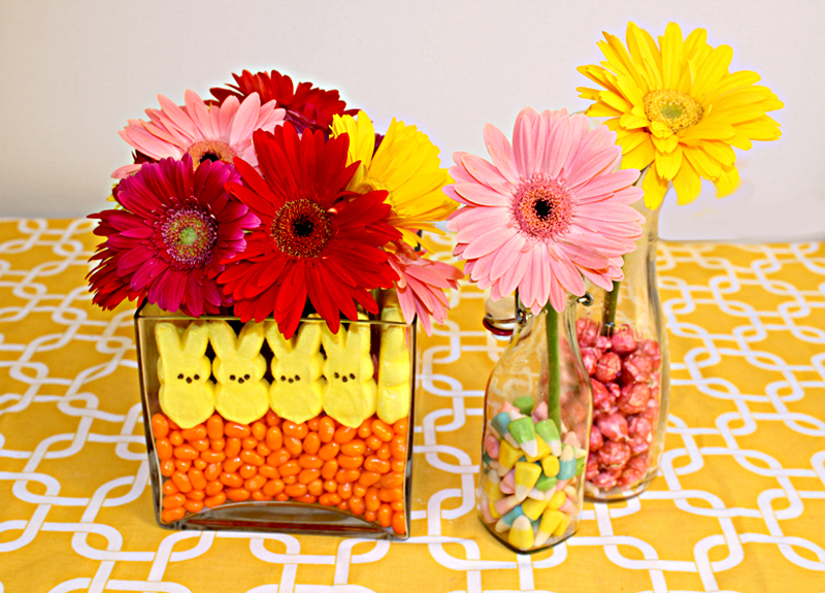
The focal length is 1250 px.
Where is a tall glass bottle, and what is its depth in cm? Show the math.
Pixel: (534, 433)
Endpoints: (524, 549), (547, 307)
Span in the image = √((547 − 524)² + (549 − 307)²) = 243 px
Physical span ≈ 13.8 cm
Depth = focal length × physical span ÷ span in the image = 1250 × 13.8 ÷ 243 = 71.0 cm
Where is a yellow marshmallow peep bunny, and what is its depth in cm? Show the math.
Pixel: (349, 373)
Endpoints: (352, 427), (358, 314)
Span in the image = √((358 − 352)² + (427 − 314)²) = 113 px
Physical span ≈ 6.3 cm
Depth = focal length × physical span ÷ span in the image = 1250 × 6.3 ÷ 113 = 69.7 cm
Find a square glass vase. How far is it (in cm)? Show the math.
Pixel: (278, 422)
Endpoints: (142, 403), (410, 442)
Span in the image = √((410 − 142)² + (442 − 403)²) = 271 px
Physical span ≈ 15.4 cm
Depth = focal length × physical span ÷ span in the image = 1250 × 15.4 ÷ 271 = 71.0 cm
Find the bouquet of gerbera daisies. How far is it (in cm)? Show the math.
Pixel: (274, 210)
Endpoints: (92, 217), (448, 213)
Span in the image = √((448 − 92)² + (217 − 213)²) = 356 px
Physical span ≈ 18.6 cm
Depth = focal length × physical span ÷ span in the image = 1250 × 18.6 ÷ 356 = 65.3 cm
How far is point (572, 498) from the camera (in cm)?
73.7
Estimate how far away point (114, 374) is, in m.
0.904
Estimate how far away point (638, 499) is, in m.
0.791
